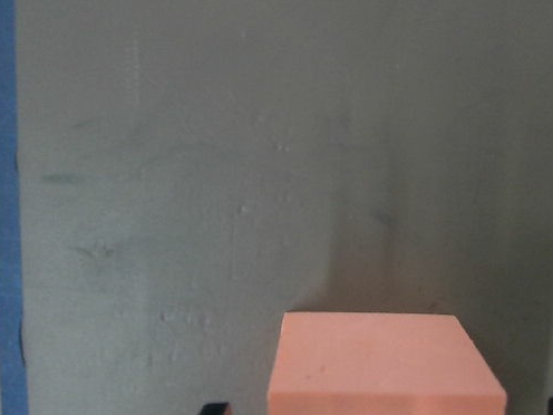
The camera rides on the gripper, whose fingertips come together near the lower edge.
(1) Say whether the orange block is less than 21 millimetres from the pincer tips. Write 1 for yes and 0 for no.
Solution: 0
